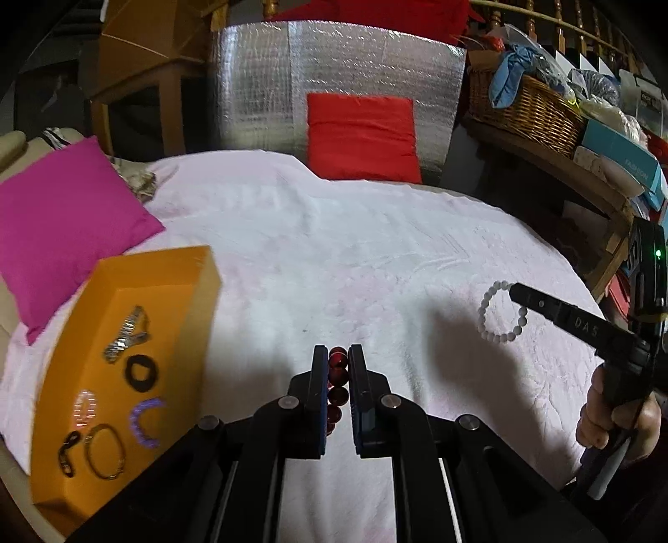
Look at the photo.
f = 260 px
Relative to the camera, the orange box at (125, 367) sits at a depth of 21.2 cm.
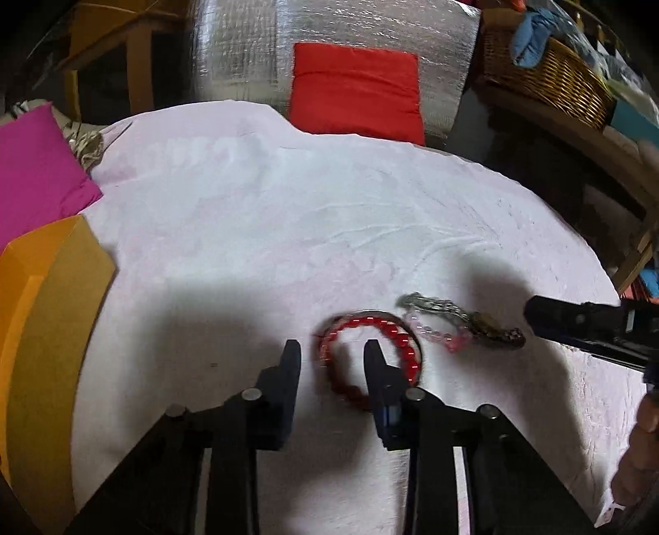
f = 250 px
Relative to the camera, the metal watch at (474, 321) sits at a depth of 16.5 cm.
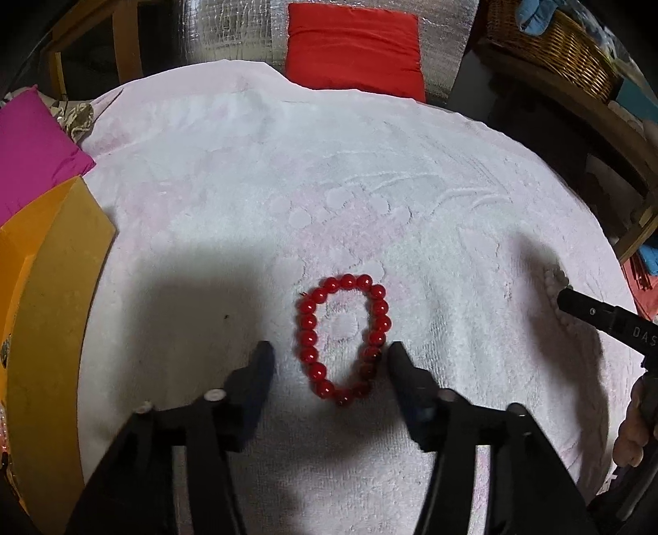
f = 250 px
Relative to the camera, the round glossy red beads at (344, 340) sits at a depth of 12.9 cm.
